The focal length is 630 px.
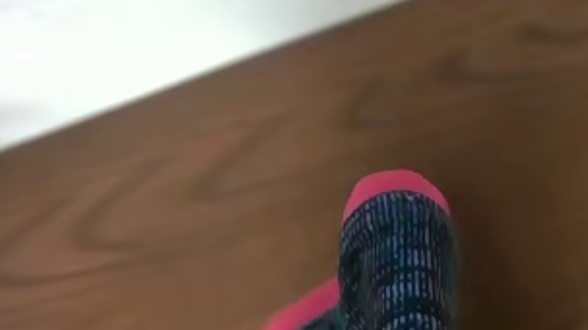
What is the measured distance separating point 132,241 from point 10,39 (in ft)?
0.56

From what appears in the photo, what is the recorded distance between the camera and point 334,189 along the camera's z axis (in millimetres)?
514

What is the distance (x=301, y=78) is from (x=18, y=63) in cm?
21.3

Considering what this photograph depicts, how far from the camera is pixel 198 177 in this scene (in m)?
0.55

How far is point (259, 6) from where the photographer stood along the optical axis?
0.53 meters

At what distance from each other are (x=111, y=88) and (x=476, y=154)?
12.24 inches

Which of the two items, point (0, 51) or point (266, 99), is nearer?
point (0, 51)

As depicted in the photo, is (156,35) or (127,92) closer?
(156,35)

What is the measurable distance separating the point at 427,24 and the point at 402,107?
8.2 centimetres

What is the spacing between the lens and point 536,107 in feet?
1.61

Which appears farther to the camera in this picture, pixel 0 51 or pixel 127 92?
pixel 127 92

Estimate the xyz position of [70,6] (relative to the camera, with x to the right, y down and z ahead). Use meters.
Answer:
(-0.151, -0.109, 0.486)

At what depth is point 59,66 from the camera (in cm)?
53.7

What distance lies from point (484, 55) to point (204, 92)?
9.63 inches

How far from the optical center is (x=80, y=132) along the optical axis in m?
0.60

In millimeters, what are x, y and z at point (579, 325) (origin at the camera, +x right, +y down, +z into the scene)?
(204, 115, 418)

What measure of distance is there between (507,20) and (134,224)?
357 millimetres

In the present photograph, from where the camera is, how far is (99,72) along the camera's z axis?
0.55 m

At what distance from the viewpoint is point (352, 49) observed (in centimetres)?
55.7

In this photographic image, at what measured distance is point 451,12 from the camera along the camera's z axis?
54.4 cm

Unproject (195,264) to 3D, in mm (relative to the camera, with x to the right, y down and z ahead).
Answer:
(-76, 81, 524)
